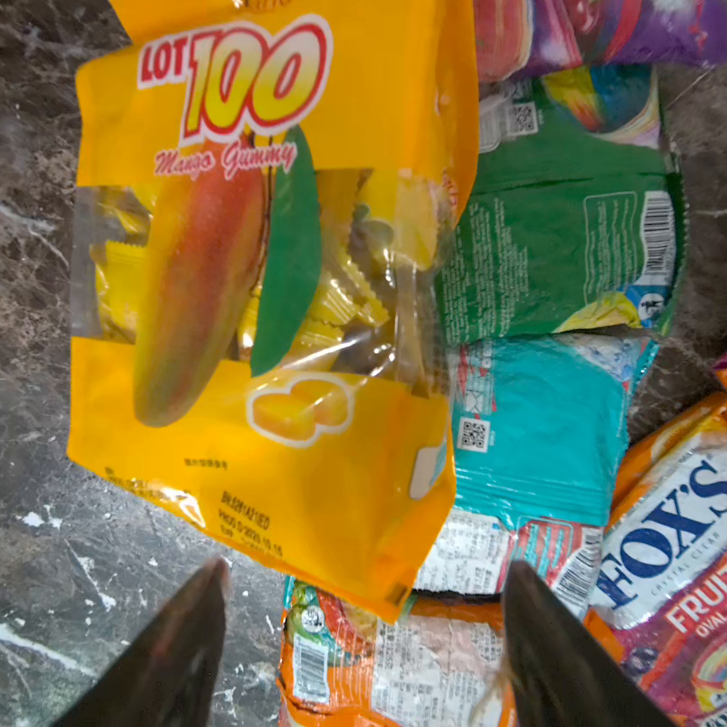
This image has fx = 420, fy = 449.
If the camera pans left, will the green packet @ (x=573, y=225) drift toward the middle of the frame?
no
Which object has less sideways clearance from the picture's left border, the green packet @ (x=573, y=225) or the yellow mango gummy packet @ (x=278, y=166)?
the yellow mango gummy packet
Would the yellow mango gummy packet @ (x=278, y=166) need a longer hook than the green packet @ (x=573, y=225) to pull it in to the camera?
no
